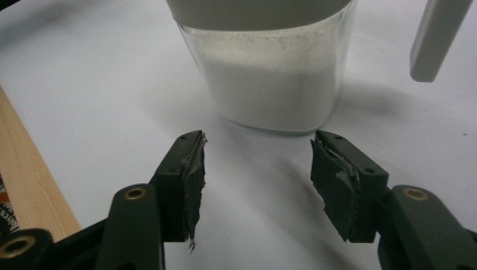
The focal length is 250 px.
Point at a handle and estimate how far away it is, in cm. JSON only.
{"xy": [444, 12], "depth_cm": 8.6}
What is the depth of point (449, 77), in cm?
13.5
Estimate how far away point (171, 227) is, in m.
0.07
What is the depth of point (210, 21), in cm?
8.5
